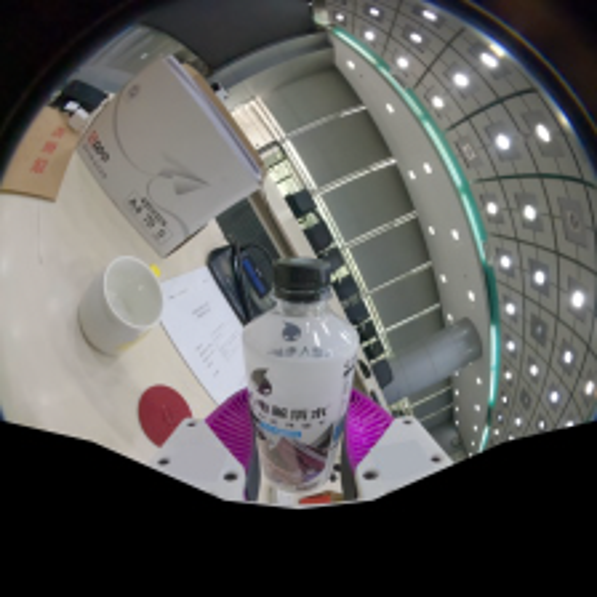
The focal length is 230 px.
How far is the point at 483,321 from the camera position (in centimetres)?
330.0

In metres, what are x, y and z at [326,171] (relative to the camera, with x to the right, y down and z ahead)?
(0.554, -2.622, 4.357)

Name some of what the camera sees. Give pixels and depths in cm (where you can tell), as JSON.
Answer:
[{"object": "pale table", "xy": [59, 246]}, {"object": "clear plastic water bottle", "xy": [294, 361]}, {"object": "stairwell", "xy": [361, 201], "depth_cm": 462.6}, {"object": "cardboard box", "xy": [166, 147], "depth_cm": 22.8}, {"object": "white paper cup", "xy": [123, 299], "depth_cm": 23.3}]

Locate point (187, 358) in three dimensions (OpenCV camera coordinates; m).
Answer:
(-0.175, 0.095, 0.325)

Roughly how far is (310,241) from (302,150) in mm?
1978

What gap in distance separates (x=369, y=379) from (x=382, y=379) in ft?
4.62

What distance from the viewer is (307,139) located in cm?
403.1

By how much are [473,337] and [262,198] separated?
465.3cm

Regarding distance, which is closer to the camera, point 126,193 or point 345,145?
point 126,193

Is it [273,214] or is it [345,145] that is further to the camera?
[345,145]

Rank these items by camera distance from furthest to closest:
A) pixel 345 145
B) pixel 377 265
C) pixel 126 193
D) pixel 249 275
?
pixel 377 265
pixel 345 145
pixel 249 275
pixel 126 193

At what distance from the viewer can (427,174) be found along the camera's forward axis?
123.11 inches

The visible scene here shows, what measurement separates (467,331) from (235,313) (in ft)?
16.22

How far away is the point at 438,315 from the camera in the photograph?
5776 mm

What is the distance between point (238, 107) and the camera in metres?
3.64

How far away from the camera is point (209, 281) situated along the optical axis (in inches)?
18.74

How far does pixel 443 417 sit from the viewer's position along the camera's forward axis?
6865 mm

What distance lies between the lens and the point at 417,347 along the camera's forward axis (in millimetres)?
4278
